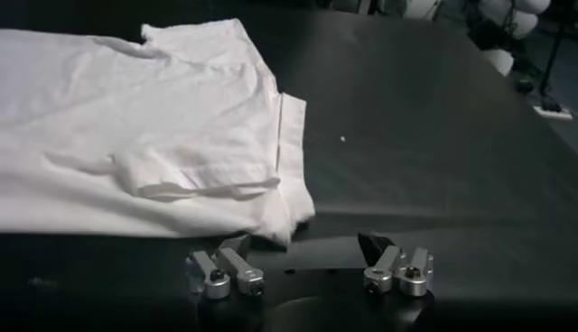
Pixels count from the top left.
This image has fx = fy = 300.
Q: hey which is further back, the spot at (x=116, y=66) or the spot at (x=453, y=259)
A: The spot at (x=116, y=66)
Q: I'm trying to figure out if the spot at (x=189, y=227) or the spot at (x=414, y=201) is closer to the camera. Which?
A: The spot at (x=189, y=227)
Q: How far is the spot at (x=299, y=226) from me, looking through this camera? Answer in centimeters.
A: 29.1 centimetres
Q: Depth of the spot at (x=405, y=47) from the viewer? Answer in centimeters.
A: 51.8 centimetres
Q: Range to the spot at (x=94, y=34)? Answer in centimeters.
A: 49.2 centimetres
